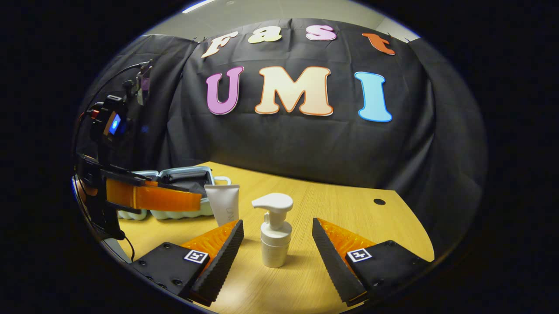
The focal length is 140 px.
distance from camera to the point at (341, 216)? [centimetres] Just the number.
36.8
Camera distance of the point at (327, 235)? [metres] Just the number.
0.101
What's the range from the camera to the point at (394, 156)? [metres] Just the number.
0.493
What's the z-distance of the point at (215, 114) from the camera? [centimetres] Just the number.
66.0
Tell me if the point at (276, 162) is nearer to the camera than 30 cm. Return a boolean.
False
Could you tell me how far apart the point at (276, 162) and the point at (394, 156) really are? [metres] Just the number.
0.580
